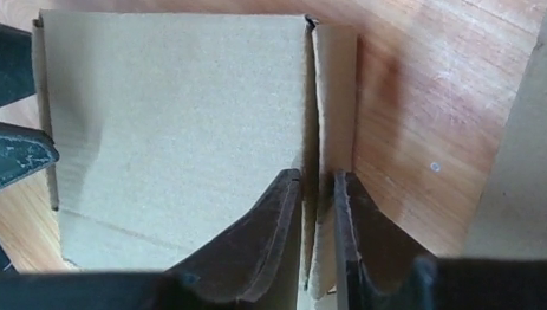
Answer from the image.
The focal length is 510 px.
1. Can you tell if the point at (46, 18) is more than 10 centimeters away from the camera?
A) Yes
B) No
A)
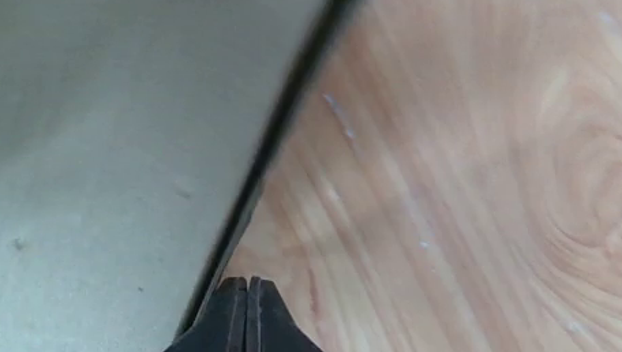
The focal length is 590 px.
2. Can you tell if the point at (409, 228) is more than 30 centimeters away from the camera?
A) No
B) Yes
A)
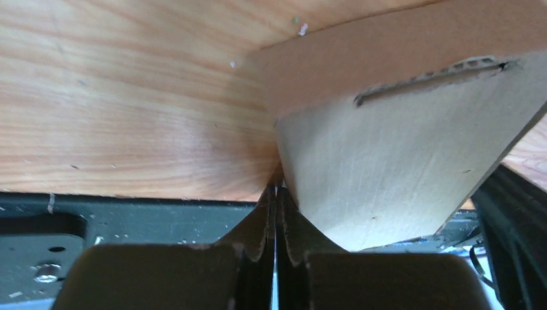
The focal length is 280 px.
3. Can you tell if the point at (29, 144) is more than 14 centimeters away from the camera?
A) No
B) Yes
A)
